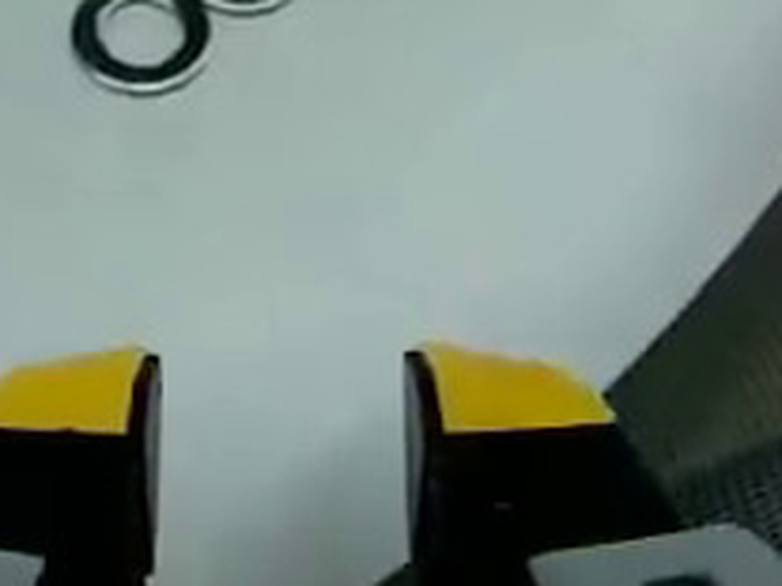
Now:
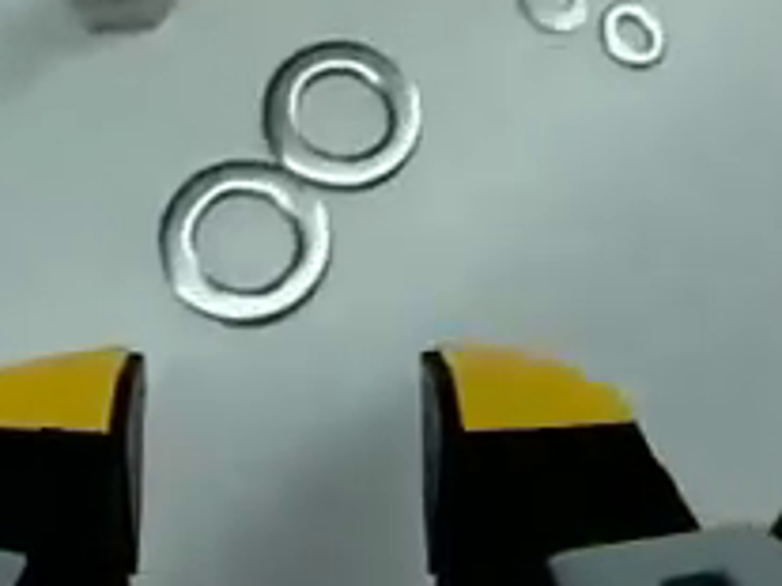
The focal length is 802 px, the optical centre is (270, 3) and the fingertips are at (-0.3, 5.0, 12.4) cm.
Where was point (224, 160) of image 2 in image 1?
out of view
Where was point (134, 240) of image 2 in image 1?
[51, 21]
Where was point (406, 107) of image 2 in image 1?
out of view
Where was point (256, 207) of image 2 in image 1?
[156, 13]
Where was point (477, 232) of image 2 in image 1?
[340, 63]
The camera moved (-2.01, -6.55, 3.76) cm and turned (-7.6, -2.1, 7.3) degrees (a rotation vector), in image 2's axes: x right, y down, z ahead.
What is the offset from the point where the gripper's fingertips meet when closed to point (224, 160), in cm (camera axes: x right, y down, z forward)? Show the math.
Same point in image 1: out of view, so can't triangulate
Estimated depth ≈ 17.5 cm
Right of the camera = (x − centre x) × depth / focal length = (224 − 270) × 17.5 / 802 = -1.0 cm
Down from the camera = (y − centre y) × depth / focal length = (160 − 3) × 17.5 / 802 = 3.4 cm
From the fingertips = (right, down, depth) − fingertips = (-1.0, 3.4, 17.5) − (-0.3, 5.0, 12.4) = (-0.7, -1.6, 5.1) cm
Would the fingertips close on that exact spot? no
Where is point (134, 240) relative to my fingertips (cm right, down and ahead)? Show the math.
Same point in image 1: (51, 21)
Lens distortion: small
Without the rotation = (51, 21) rotated by (7.6, 2.1, -7.3) degrees = (79, -59)
Shift in y = -59 − 240 = -299 px
Pixels from centre = -59 − 3 = -62 px
Depth = (focal length × move down − pixels from centre × move ahead) / shift = (802 × (-6.55) − (-62) × 3.76) / (-299) = (-5253.1 − (-233.12)) / (-299) = -5019.98 / (-299) = 16.8 cm
Right of the camera ≈ -3.0 cm
Down from the camera ≈ 5.2 cm
From the fingertips = (right, down, depth) − fingertips = (-3.0, 5.2, 16.8) − (-0.3, 5.0, 12.4) = (-2.7, 0.2, 4.4) cm
Would the fingertips close on that exact spot? no
